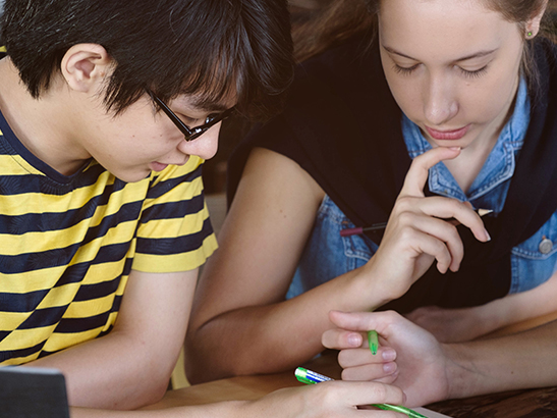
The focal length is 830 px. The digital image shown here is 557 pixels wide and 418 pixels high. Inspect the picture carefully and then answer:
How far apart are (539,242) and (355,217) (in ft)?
1.13

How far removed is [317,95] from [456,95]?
270mm

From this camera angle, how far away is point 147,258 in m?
1.21

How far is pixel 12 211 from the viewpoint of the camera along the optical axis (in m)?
1.08

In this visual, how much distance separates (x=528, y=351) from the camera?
116cm

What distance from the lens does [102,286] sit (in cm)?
120

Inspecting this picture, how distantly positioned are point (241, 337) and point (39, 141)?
1.35 feet

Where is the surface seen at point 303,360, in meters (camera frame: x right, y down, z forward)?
(0.04, 0.22, 1.23)

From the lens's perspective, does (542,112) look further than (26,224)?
Yes

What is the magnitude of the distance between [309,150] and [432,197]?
9.0 inches

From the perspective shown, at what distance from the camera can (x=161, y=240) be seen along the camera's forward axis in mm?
1211

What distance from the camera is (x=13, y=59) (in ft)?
3.43

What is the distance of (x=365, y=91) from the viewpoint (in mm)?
1381

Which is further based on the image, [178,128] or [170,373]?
[170,373]

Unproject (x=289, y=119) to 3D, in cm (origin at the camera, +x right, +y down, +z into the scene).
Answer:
(2, -14, 133)

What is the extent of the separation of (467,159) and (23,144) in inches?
28.5

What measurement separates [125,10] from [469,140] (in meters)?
0.59

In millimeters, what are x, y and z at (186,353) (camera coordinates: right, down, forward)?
(-150, 238, 1383)

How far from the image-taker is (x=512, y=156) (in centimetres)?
137

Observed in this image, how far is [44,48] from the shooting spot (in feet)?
3.27
